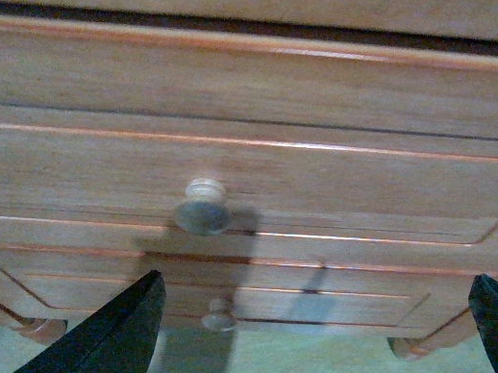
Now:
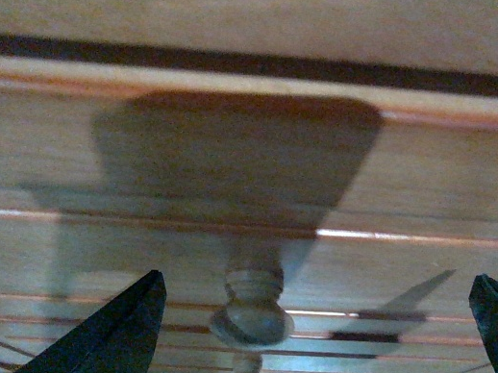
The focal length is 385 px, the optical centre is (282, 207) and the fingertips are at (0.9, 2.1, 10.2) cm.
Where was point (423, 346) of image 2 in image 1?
[352, 274]
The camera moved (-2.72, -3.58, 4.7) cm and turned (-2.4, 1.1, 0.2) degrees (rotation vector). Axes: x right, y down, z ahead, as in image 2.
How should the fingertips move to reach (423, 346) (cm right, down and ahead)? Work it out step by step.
In image 1: (352, 274)
Lens distortion: small
Corrected for the turn = (352, 274) rotated by (2.4, -1.1, -0.2) degrees = (344, 257)
Shift in y = 257 - 346 = -89 px
Pixels from centre = 257 - 207 = 50 px
Depth = (focal length * move down - pixels from centre * move ahead) / shift = (385 * (-3.58) - 50 * 4.7) / (-89) = (-1378.3 - 235) / (-89) = -1613.3 / (-89) = 18.1 cm
Right of the camera = (x - centre x) * depth / focal length = (423 - 282) * 18.1 / 385 = 6.6 cm
Down from the camera = (y - centre y) * depth / focal length = (346 - 207) * 18.1 / 385 = 6.5 cm
Offset = (right, down, depth) - fingertips = (6.6, 6.5, 18.1) - (0.9, 2.1, 10.2) = (5.7, 4.4, 7.9) cm
Between the fingers? no
